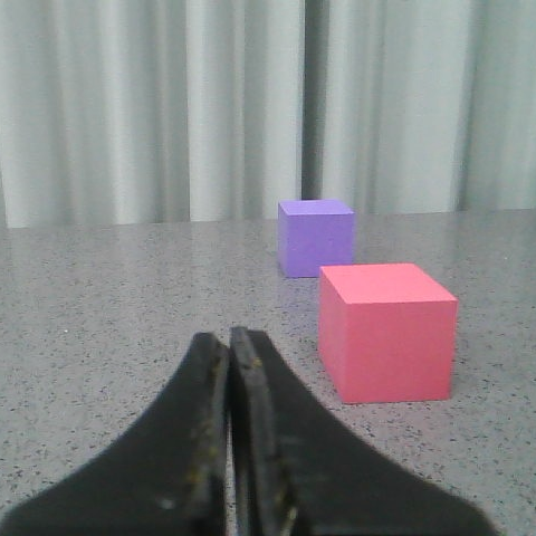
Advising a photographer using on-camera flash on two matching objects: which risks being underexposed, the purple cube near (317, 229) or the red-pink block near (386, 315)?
The purple cube
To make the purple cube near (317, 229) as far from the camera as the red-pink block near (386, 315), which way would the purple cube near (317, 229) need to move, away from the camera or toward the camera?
Toward the camera
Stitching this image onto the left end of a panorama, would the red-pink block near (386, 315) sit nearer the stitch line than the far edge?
Yes
